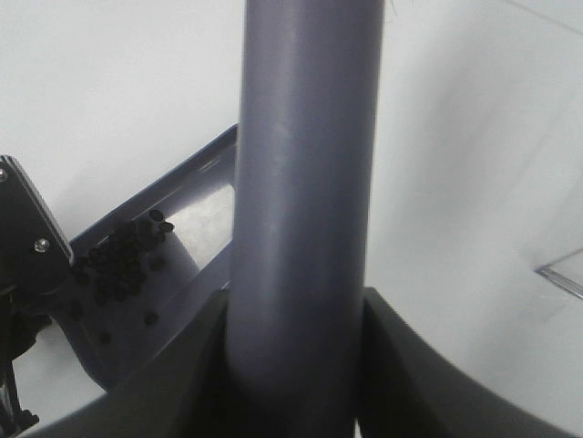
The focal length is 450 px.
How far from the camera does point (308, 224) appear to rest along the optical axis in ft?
0.31

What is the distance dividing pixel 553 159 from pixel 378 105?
129mm

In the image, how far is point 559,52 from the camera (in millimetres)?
341

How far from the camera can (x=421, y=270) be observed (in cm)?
32.1

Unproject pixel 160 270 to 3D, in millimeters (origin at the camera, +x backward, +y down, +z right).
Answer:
(-358, 53, -103)

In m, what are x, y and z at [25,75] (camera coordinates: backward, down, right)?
(-0.430, -0.120, -0.249)

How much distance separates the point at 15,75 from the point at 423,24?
1.214 feet

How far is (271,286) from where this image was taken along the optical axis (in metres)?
0.09

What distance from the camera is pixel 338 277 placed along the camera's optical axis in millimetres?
96

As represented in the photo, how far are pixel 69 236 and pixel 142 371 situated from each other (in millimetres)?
341

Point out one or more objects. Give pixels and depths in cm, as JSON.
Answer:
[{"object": "pan", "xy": [190, 183], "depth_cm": 37.1}, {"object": "beans", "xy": [122, 265], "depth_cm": 36.4}, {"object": "brush handle", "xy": [304, 183], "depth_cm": 9.4}]

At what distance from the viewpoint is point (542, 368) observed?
0.965ft

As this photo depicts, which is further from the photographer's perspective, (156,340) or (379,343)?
(156,340)

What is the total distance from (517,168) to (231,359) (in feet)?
0.96

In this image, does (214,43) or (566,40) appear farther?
(214,43)

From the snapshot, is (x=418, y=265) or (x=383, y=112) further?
(x=383, y=112)

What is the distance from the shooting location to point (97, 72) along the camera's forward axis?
41.6cm

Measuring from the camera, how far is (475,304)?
310 mm
